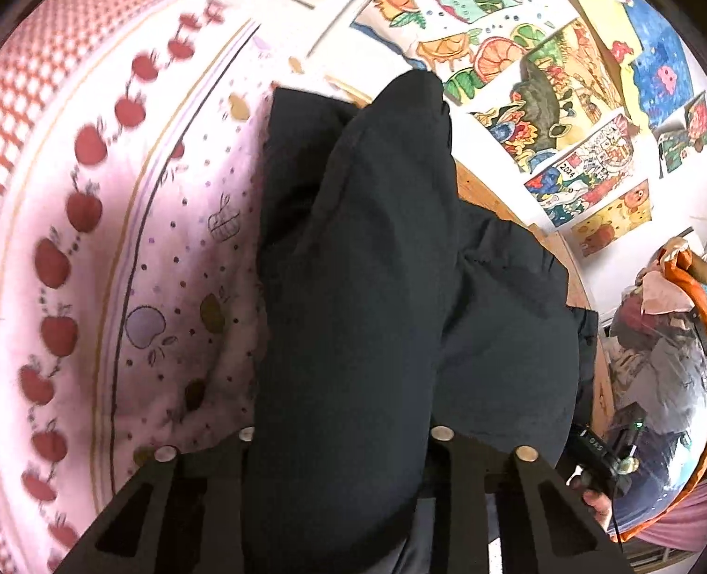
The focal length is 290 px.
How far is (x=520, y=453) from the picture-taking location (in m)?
0.065

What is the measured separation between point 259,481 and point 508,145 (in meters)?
0.694

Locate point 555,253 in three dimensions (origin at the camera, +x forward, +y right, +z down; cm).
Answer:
(65.6, 55.3, -10.1)

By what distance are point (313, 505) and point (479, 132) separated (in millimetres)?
647

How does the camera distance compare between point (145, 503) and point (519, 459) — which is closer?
point (145, 503)

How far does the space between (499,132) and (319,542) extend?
0.675 m

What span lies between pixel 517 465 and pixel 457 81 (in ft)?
1.892

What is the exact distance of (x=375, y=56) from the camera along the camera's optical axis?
38.1 centimetres

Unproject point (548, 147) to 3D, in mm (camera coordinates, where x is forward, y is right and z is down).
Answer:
(506, 454, -330)

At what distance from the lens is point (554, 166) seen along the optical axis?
545mm

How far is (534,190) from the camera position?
617 millimetres

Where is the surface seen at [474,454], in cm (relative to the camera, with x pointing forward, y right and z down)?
(6.9, 3.6, 4.8)

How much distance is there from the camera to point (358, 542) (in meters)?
0.049

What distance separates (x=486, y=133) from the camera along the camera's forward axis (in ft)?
1.660

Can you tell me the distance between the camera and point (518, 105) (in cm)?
43.5

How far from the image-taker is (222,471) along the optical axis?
0.061m

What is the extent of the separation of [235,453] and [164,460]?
0.070 feet

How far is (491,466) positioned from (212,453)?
80 millimetres

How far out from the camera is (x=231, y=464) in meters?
0.063
